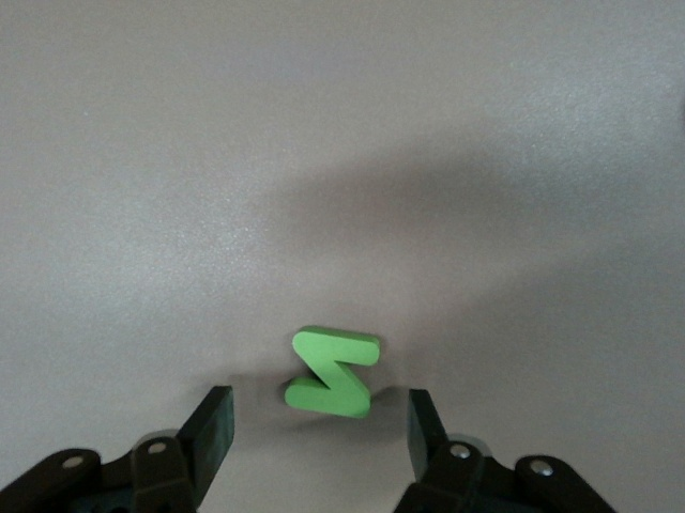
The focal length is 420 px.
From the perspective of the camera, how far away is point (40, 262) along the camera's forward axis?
0.518 ft

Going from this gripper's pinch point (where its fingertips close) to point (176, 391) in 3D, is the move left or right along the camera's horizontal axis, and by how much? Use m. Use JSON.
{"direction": "left", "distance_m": 0.056}

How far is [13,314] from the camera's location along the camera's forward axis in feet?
0.526

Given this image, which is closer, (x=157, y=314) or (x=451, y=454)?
(x=451, y=454)

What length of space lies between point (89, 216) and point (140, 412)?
7.9cm

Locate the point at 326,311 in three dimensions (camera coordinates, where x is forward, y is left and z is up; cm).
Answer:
(15.7, 0.7, -1.9)

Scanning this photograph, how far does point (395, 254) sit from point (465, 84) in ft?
0.215

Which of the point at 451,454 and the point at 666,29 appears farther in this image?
the point at 666,29

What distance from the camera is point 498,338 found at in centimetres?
15.6

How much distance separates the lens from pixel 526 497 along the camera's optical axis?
98mm

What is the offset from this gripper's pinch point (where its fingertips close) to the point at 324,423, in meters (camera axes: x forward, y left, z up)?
(-0.003, -0.002, -0.001)

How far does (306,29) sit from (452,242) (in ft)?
0.304

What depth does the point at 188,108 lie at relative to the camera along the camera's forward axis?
0.495ft

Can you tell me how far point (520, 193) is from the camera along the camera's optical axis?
15.0cm

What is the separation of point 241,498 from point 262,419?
0.035 metres

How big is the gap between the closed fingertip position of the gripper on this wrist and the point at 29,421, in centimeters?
11.6

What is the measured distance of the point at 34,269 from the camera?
0.158 meters

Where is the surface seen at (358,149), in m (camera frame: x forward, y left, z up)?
(0.151, -0.004, 0.041)

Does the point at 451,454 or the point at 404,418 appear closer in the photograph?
the point at 451,454

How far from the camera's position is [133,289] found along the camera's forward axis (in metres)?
0.158

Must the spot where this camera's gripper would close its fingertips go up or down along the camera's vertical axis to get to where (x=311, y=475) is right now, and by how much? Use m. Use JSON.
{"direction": "down", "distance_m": 0.023}

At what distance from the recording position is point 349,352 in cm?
15.0

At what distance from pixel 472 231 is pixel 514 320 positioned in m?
0.037

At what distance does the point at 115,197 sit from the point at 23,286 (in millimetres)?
51

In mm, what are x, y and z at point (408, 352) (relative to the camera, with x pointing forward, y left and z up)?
(157, -24, -35)
